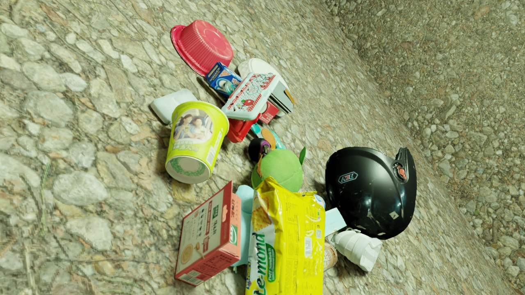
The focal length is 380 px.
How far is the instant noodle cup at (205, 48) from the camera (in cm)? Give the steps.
Endpoints: (193, 21), (227, 66)
Real span ~ 14.9 cm
Span in pixels = sqrt((227 - 193)**2 + (66 - 21)**2) = 56 px
Distance from the camera = focal length * real span / span in pixels = 380 * 14.9 / 56 = 101.1 cm
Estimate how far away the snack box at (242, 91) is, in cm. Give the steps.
Endpoints: (205, 76), (273, 91)
Real span ~ 18.0 cm
Span in pixels = sqrt((273 - 205)**2 + (91 - 76)**2) = 70 px
Distance from the camera = focal length * real span / span in pixels = 380 * 18.0 / 70 = 97.7 cm
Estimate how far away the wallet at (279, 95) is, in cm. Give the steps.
Endpoints: (273, 90), (292, 111)
Real span ~ 8.1 cm
Span in pixels = sqrt((292 - 273)**2 + (111 - 90)**2) = 28 px
Distance from the camera = focal length * real span / span in pixels = 380 * 8.1 / 28 = 109.9 cm
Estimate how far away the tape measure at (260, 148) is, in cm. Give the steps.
Endpoints: (257, 138), (257, 162)
Real span ~ 5.7 cm
Span in pixels = 162 - 138 = 24 px
Distance from the camera = focal length * real span / span in pixels = 380 * 5.7 / 24 = 90.2 cm
